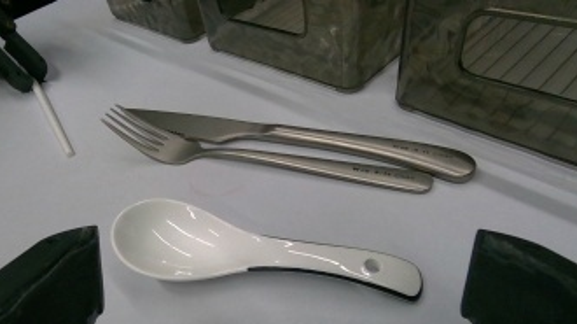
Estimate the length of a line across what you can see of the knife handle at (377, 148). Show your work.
True size ≈ 10.8 cm
Opposite edges: (272, 126), (472, 169)
Apparent size = √((472 − 272)² + (169 − 126)²) = 205 px
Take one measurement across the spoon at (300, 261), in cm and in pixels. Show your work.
True size ≈ 13.4 cm
Opposite edges: (112, 230), (420, 282)
Apparent size = √((420 − 112)² + (282 − 230)²) = 312 px
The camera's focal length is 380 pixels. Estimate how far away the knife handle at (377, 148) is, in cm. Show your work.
Depth = focal length × true size / apparent size = 380 × 10.8 / 205 = 20.0 cm
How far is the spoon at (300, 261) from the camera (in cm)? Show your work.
Depth = focal length × true size / apparent size = 380 × 13.4 / 312 = 16.3 cm
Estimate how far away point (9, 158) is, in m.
0.28
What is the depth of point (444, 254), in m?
0.16
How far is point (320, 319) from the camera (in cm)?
14.9
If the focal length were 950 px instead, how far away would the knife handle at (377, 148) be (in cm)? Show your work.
Depth = focal length × true size / apparent size = 950 × 10.8 / 205 = 50.0 cm
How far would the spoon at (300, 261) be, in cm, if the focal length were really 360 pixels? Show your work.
Depth = focal length × true size / apparent size = 360 × 13.4 / 312 = 15.5 cm
